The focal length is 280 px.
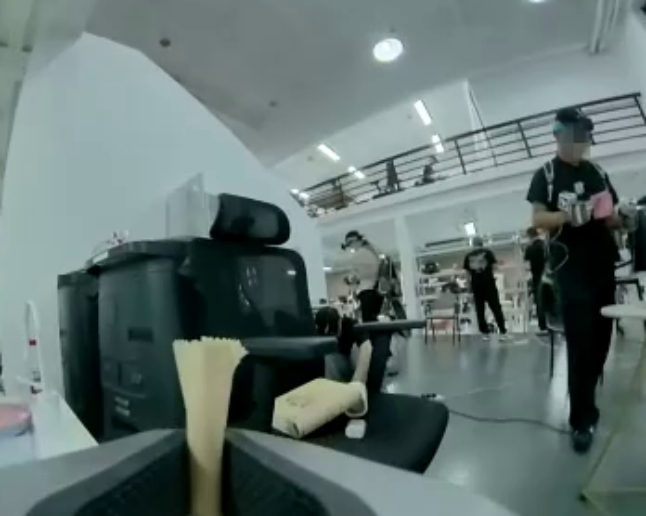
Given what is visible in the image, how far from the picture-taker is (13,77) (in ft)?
3.019

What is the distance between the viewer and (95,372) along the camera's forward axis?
99.9 centimetres

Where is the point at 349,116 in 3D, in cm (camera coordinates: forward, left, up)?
(600.4, -69.2, 297.8)

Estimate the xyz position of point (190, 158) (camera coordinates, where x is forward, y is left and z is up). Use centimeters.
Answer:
(256.1, 125.7, 104.6)

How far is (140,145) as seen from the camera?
2.073 metres

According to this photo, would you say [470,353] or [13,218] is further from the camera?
[470,353]

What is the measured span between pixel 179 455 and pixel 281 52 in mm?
5860

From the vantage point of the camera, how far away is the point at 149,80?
2.336 metres

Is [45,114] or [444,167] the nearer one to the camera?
[45,114]

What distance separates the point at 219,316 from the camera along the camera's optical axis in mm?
831

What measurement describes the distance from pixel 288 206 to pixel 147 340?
3.267m

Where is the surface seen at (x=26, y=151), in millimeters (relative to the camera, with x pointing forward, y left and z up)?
(732, 1184, 533)

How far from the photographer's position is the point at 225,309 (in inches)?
33.36

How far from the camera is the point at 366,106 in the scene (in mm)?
5785

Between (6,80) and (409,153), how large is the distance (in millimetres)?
5910

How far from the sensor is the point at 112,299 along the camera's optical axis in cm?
83.5

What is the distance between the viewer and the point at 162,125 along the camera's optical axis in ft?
7.705

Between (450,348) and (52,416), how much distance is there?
168.35 inches

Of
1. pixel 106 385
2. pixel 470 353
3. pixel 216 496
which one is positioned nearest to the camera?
pixel 216 496

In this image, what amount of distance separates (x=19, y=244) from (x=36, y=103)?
0.719 metres

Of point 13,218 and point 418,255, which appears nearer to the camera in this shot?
point 13,218

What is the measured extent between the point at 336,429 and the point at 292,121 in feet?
21.135

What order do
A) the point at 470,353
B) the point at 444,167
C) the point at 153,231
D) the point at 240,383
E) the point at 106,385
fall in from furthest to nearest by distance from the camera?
the point at 444,167 → the point at 470,353 → the point at 153,231 → the point at 106,385 → the point at 240,383
